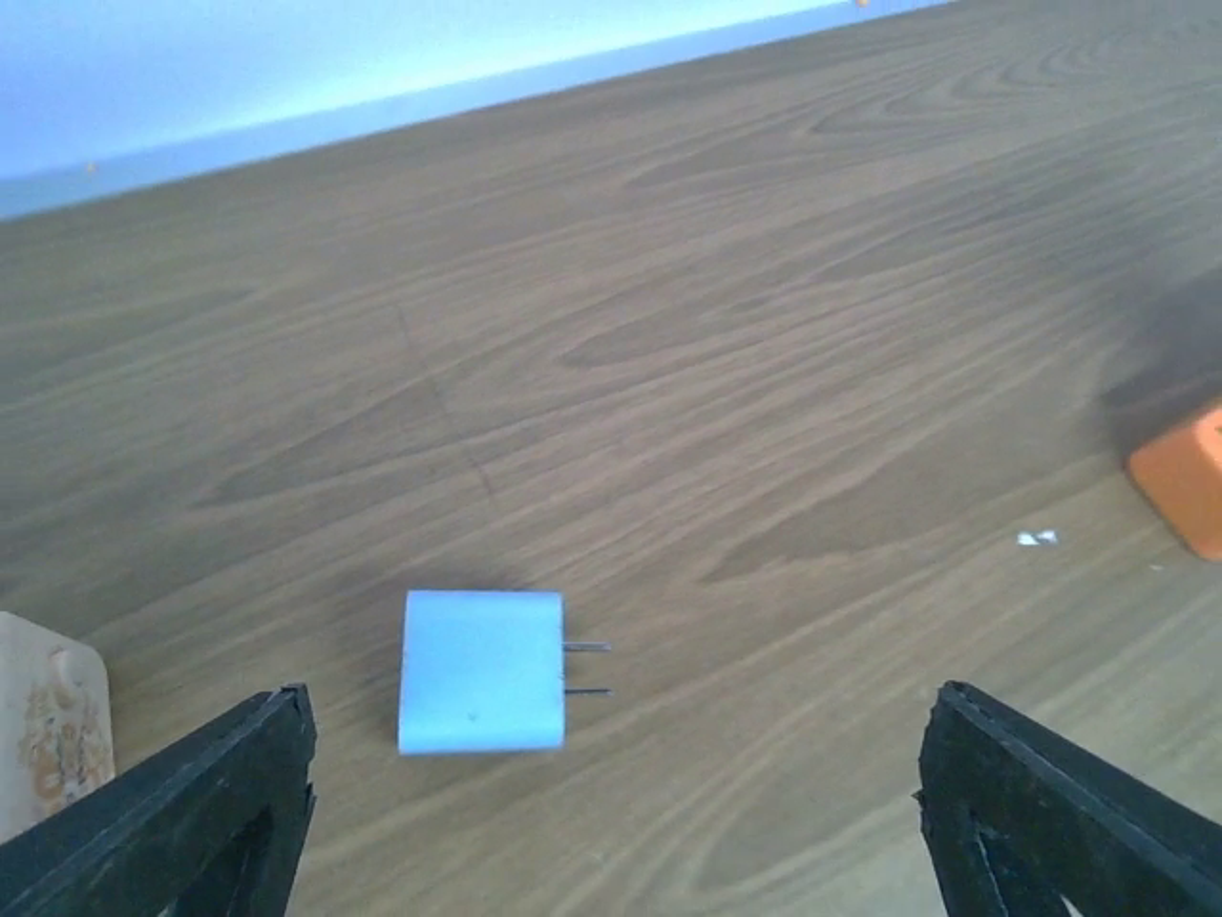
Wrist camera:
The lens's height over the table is 23 cm.
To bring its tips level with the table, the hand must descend 13 cm.
